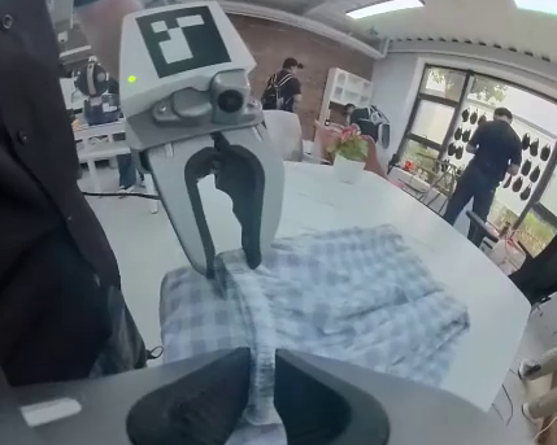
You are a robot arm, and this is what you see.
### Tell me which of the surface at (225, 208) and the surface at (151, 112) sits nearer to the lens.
the surface at (151, 112)

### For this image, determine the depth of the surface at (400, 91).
3.27 meters

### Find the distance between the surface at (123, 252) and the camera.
1.15 meters

